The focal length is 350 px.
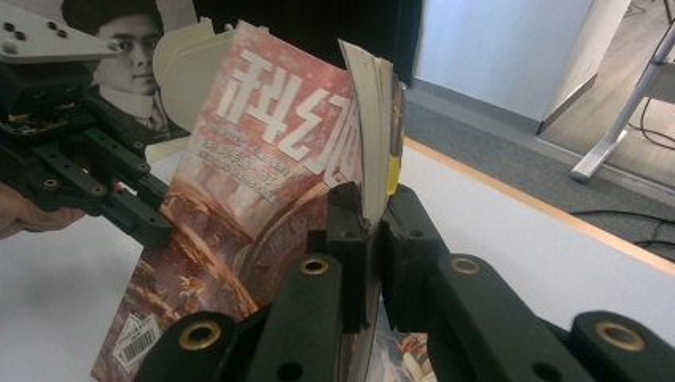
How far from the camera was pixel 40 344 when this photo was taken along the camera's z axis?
28.7 cm

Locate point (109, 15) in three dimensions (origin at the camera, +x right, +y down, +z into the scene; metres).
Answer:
(-0.280, -0.218, 0.422)

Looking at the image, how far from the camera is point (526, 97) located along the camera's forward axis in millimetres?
1631

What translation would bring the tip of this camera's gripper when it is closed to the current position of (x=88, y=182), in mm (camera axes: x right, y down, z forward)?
(-160, -14, 97)

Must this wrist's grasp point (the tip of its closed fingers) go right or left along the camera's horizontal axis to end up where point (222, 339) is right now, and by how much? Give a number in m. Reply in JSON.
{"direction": "left", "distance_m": 0.028}

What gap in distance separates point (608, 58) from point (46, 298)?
317.0cm

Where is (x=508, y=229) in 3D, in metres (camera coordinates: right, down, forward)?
(0.188, 0.042, 0.374)

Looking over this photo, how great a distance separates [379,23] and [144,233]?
145.1 centimetres

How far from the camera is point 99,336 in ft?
0.954

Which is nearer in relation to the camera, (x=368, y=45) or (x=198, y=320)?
(x=198, y=320)

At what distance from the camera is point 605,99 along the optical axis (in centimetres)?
194.1

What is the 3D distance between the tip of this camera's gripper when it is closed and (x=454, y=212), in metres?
0.309

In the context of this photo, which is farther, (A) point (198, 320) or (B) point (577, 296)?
(B) point (577, 296)

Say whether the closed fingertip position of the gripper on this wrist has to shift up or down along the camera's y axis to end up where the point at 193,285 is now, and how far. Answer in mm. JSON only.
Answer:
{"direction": "down", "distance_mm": 45}

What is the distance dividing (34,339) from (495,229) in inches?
17.49

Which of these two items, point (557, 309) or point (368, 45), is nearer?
point (557, 309)

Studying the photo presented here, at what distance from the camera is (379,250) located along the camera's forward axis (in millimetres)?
89

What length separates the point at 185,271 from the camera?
198 mm

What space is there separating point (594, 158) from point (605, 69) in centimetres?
121.8

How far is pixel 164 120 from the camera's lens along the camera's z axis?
510 mm

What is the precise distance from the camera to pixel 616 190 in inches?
54.46

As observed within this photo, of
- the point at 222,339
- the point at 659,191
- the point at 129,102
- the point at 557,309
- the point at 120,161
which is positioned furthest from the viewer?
the point at 659,191

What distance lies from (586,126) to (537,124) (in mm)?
318

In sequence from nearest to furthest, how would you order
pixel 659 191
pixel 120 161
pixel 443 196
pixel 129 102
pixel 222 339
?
pixel 222 339
pixel 120 161
pixel 443 196
pixel 129 102
pixel 659 191

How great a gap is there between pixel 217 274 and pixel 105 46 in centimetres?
15.3

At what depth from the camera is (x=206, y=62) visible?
1.094 feet

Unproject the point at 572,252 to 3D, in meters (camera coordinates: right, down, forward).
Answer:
(0.241, 0.062, 0.349)
